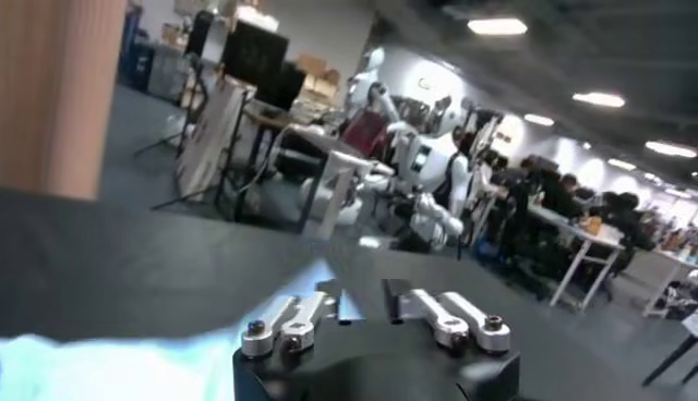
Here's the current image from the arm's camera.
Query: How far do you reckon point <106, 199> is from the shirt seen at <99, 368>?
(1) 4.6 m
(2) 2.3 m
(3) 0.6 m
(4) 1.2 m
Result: (2)
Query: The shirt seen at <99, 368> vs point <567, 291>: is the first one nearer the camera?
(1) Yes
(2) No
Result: (1)
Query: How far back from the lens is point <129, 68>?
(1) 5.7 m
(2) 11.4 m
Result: (1)
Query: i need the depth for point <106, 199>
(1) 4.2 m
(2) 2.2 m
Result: (2)
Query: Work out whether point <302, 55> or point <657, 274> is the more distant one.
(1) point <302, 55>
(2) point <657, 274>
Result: (1)
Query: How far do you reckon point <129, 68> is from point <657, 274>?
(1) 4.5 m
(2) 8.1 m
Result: (2)
